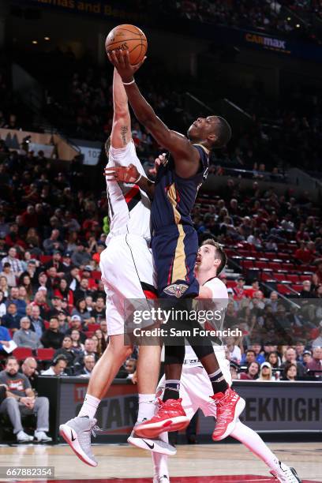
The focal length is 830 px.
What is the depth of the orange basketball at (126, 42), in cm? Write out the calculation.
Opposite edges: (105, 45), (147, 45)
Physical size ~ 28.2 cm
Size in pixels = 147 - 105 = 42 px
Depth = focal length * physical size / size in pixels = 830 * 28.2 / 42 = 557.3 cm
